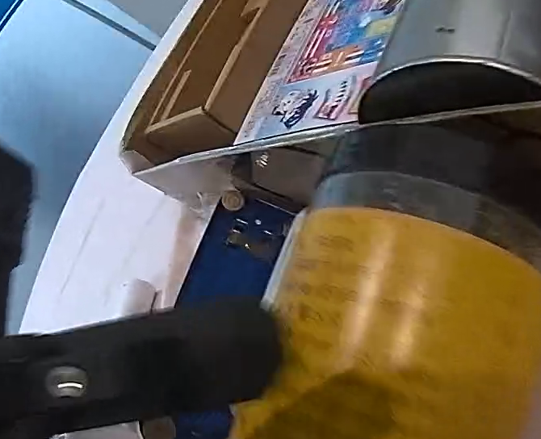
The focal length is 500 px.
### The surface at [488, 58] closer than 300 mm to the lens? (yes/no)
Yes.

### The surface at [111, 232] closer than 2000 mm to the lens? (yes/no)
Yes.

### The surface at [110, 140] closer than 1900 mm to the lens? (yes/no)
Yes.

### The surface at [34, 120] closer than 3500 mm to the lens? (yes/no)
Yes.

